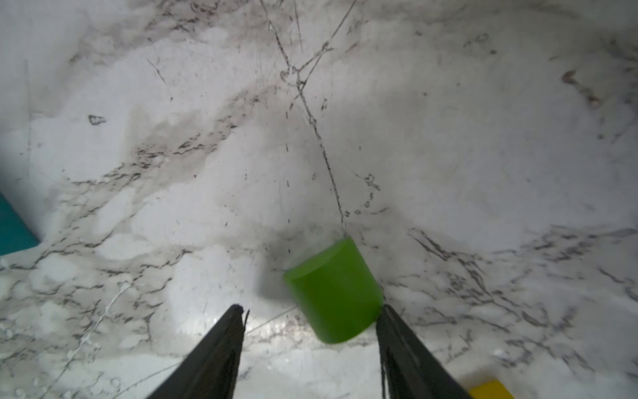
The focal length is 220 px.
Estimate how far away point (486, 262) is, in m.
0.098
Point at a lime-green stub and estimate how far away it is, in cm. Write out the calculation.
Pixel: (333, 286)
Edge pixels: (304, 313), (371, 274)
Size in pixels = √((371 − 304)² + (313 − 274)²) = 78 px
Real size ≈ 3.2 cm
Depth = focal length × real size / size in pixels = 220 × 3.2 / 78 = 9.0 cm
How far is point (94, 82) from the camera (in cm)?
10.6
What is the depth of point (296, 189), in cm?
10.2
